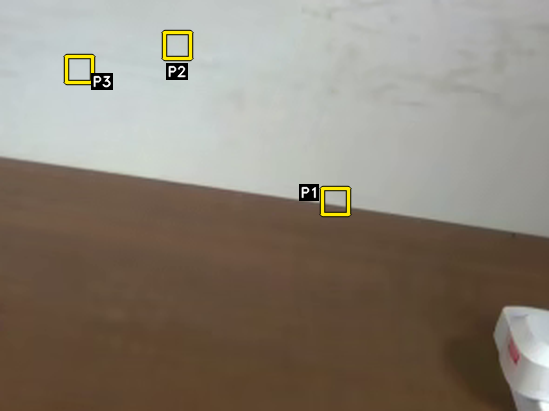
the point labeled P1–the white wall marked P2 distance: 0.222 m.
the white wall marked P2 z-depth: 0.586 m.
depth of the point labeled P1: 0.636 m.
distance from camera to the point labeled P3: 0.604 m.
